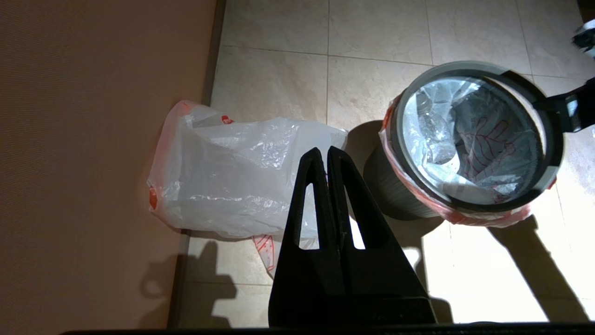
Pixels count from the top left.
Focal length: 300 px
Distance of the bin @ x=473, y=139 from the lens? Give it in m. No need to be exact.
0.60 meters.

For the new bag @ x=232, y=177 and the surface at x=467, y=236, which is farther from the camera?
The surface at x=467, y=236.

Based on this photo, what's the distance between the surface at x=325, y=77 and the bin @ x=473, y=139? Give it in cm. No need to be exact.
43 centimeters.

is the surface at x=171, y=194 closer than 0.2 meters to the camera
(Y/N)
N.

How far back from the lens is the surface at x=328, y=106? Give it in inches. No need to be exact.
33 inches.

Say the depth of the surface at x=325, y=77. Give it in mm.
872 millimeters.

